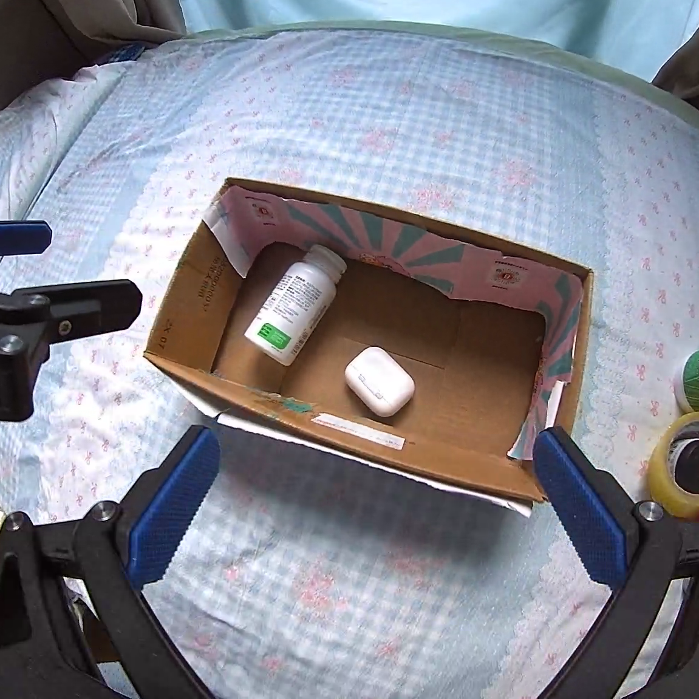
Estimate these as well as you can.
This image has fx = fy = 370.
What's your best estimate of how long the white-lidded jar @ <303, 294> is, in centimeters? 10.4
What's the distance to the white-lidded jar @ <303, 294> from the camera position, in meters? 0.308
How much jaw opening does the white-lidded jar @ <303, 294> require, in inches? 1.8
